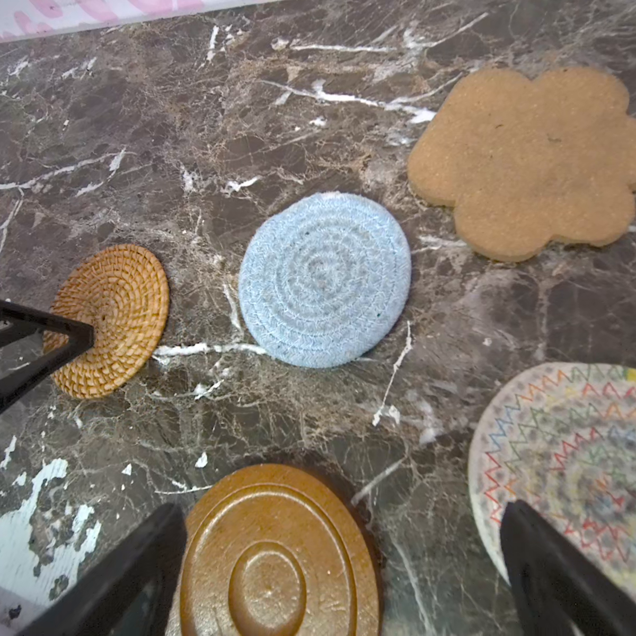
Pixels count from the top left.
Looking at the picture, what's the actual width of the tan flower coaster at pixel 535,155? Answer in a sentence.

The width of the tan flower coaster at pixel 535,155 is 12.2 cm.

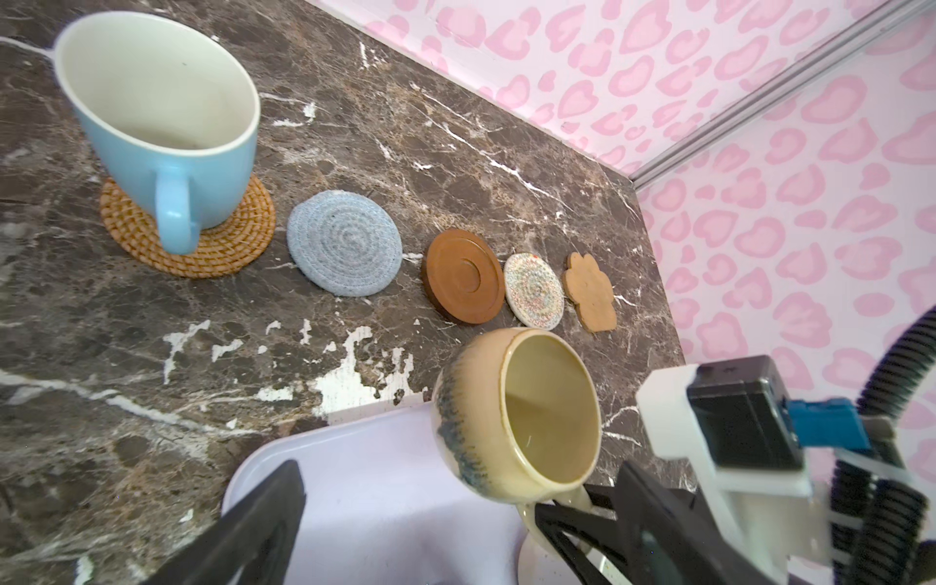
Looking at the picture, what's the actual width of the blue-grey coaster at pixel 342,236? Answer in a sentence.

The width of the blue-grey coaster at pixel 342,236 is 10.6 cm.

